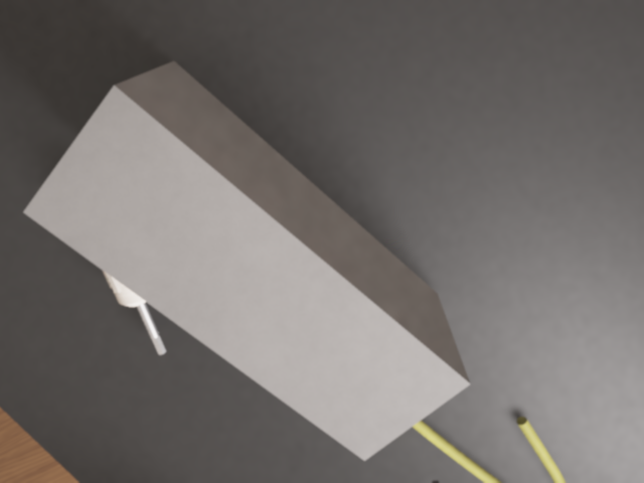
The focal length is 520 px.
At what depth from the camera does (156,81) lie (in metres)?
0.175

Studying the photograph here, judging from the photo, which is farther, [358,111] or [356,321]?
[358,111]

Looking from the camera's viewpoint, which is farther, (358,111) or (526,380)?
(526,380)

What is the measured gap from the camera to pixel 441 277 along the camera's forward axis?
0.245m

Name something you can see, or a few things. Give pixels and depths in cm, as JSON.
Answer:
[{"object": "block", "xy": [252, 260], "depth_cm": 17.1}]

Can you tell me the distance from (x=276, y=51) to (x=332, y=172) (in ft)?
0.177

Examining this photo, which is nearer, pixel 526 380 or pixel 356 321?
pixel 356 321

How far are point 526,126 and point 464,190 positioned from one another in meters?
0.035

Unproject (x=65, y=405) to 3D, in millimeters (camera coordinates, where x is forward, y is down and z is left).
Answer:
(282, 90, 141)

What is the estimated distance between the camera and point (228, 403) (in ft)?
0.915

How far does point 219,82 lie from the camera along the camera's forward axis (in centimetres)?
20.9

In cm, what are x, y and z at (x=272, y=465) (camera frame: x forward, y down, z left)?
(29.8, 12.8, 2.8)

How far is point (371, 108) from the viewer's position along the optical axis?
21.2cm

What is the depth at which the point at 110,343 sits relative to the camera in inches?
10.38

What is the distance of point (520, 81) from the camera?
8.16 inches

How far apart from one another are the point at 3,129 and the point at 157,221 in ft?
0.349

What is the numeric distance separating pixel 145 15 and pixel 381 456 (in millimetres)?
248

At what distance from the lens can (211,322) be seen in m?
0.181
